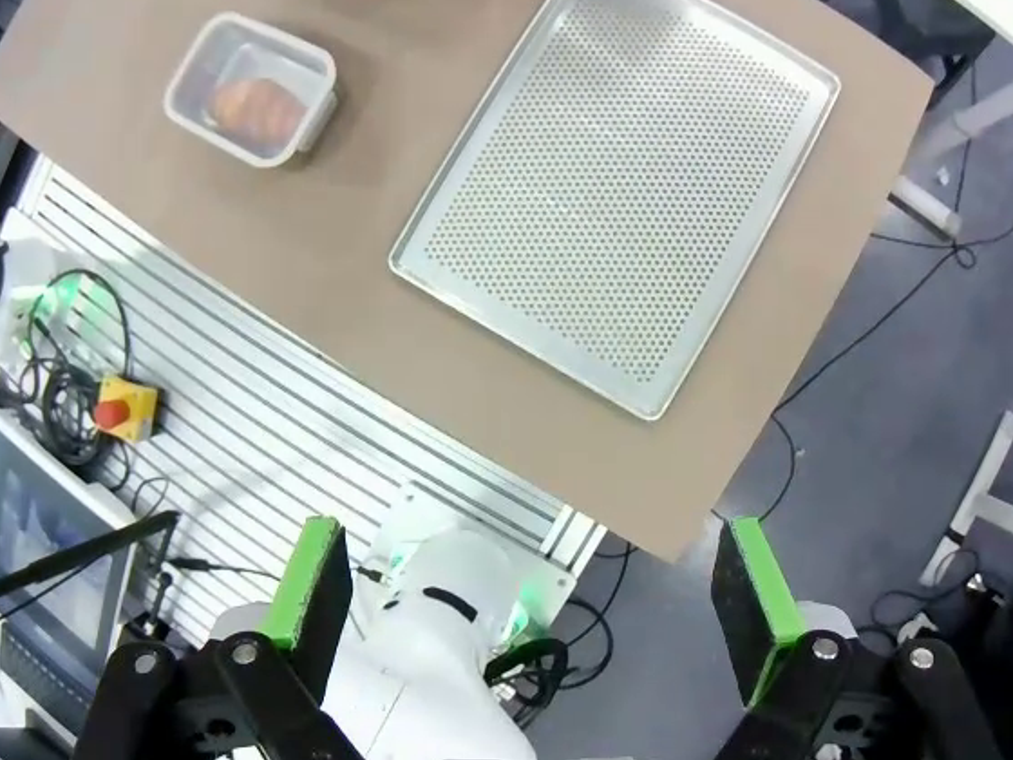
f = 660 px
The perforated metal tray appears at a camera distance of 24.6 in.
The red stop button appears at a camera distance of 28.7 in.
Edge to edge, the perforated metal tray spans 12.2 in.
